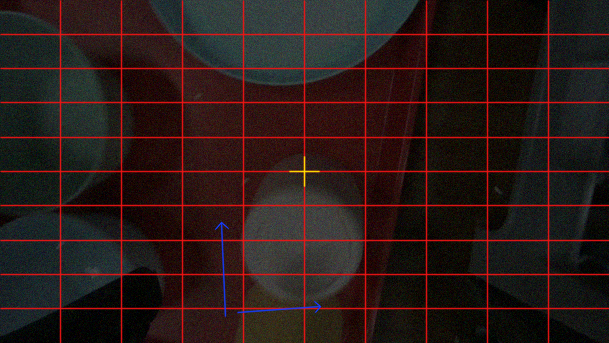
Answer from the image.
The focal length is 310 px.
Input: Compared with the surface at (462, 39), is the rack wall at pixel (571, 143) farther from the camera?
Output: No
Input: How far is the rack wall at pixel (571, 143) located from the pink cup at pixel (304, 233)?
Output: My estimate is 5.4 in.
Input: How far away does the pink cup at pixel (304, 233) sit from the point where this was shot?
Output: 5.5 in from the camera.
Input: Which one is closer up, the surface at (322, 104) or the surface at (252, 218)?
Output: That's the surface at (252, 218).
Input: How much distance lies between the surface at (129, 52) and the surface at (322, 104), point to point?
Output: I get 5.7 in.
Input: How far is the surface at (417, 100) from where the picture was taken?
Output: 7.7 in, roughly.
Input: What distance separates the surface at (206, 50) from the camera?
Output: Maybe 8.1 in.
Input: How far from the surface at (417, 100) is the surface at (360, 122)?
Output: It comes to 1.6 in.
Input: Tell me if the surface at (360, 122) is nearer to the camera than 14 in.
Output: Yes
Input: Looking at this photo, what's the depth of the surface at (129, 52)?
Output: The depth is 8.7 in.
